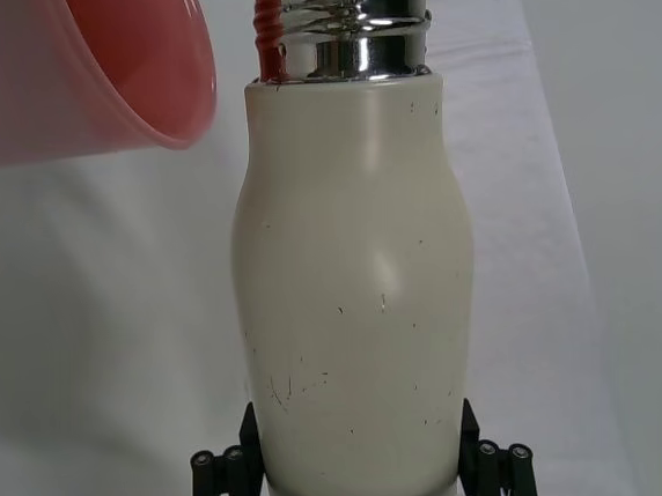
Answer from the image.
Q: Pick the nearer of the surface at <582, 204> and the surface at <395, 411>.
A: The surface at <395, 411>
Q: Tell me the distance from the camera to the surface at <152, 179>. A rough figure will do.
A: 25 cm
Q: What distance is the surface at <490, 88> from the camera at? A rough figure will do.
A: 58 cm
Q: How far is the surface at <490, 88> to the surface at <338, 320>? A rough figure will do.
A: 56 cm
Q: Who's closer to the camera, the surface at <338, 320> or the surface at <155, 350>?
A: The surface at <338, 320>
Q: How far is the surface at <395, 411> from the surface at <177, 30>? A rough figure will do.
A: 13 cm
Q: How far does the surface at <177, 30> lie from the point of view of this shot? A rough figure will do.
A: 14 cm
